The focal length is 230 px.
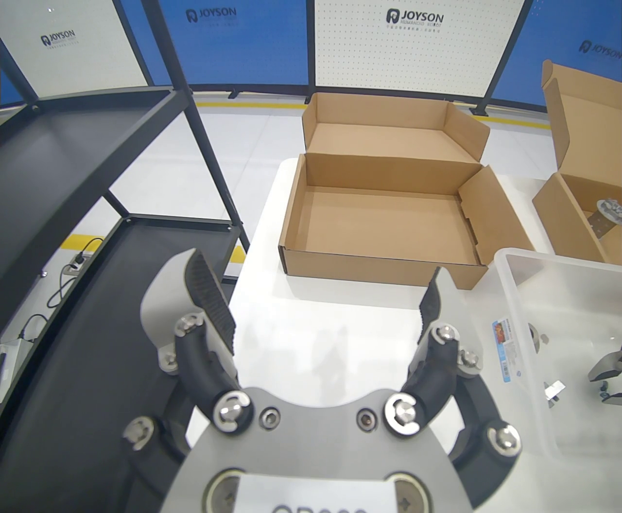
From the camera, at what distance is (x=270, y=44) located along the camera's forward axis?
159.5 centimetres

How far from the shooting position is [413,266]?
289 millimetres

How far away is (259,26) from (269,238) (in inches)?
76.70

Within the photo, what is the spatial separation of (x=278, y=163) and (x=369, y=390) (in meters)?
1.414

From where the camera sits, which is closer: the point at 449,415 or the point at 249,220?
the point at 449,415

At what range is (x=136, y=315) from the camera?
533 mm

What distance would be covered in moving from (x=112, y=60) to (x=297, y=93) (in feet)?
4.760

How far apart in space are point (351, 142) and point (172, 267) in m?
0.464

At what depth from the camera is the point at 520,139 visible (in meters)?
1.629

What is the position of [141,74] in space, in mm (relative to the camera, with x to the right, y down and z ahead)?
(-1283, -1431, 1690)

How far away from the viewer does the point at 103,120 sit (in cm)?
37.0

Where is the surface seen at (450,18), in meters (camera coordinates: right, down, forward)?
(0.942, -1.564, 1.362)

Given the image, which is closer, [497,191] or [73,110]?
[497,191]

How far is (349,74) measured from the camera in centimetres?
169.0

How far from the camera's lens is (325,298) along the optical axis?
32.3 centimetres

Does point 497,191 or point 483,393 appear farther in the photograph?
point 497,191

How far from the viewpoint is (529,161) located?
1.479m
